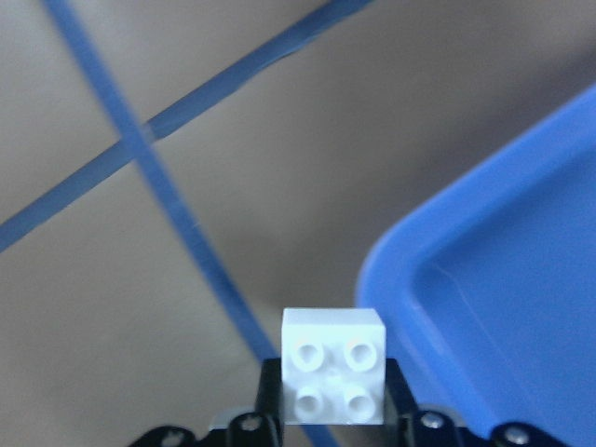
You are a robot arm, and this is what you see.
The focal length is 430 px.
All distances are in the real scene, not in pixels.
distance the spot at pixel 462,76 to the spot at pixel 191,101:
0.12 m
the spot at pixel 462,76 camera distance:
0.19 m
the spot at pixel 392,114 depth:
0.19 m
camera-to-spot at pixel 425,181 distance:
0.19 m
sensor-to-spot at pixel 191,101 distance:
0.19 m
